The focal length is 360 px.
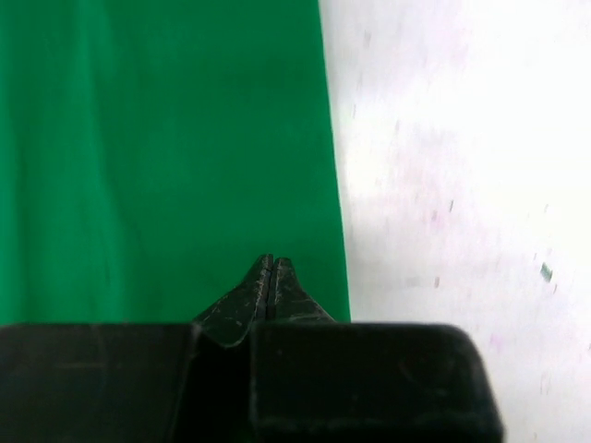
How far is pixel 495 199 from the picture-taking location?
191 millimetres

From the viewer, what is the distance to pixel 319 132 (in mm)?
181

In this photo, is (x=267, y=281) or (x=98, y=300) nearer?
(x=267, y=281)

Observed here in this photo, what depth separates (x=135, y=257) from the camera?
0.175 meters

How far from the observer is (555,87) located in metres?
0.194

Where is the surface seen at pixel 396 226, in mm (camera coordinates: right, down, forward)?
(56, 1, 187)

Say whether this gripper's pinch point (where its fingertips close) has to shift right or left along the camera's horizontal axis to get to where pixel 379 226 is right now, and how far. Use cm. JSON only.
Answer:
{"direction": "right", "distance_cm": 5.2}

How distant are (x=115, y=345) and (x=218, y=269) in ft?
0.479

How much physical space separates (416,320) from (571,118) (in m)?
0.138

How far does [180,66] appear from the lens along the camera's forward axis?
0.176m

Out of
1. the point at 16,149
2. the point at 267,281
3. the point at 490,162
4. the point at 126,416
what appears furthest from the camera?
the point at 490,162

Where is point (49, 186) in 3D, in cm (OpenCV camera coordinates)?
(-11.4, -1.8, 17.1)

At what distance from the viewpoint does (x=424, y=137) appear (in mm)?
188

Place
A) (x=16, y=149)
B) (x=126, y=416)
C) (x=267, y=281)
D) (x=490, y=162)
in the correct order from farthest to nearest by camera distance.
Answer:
(x=490, y=162) > (x=16, y=149) > (x=267, y=281) > (x=126, y=416)

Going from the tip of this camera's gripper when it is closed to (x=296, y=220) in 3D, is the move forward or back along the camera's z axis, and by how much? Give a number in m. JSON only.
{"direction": "forward", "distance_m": 0.031}

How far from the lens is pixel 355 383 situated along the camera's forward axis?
31 millimetres

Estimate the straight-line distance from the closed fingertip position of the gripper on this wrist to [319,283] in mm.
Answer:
40

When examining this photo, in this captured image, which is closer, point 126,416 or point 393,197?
point 126,416

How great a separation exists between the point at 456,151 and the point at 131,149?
6.49 inches

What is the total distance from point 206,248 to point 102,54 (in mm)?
106

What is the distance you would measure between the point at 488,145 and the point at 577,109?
5.5cm

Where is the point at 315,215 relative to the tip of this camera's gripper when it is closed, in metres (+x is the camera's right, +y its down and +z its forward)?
(0.019, -0.021, 0.032)

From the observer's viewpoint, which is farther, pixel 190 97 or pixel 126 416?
pixel 190 97

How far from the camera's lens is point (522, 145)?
192 mm

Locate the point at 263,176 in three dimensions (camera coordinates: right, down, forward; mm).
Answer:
(-12, -24, 180)

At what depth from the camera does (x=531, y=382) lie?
190 millimetres

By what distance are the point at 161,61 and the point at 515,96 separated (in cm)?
18.5
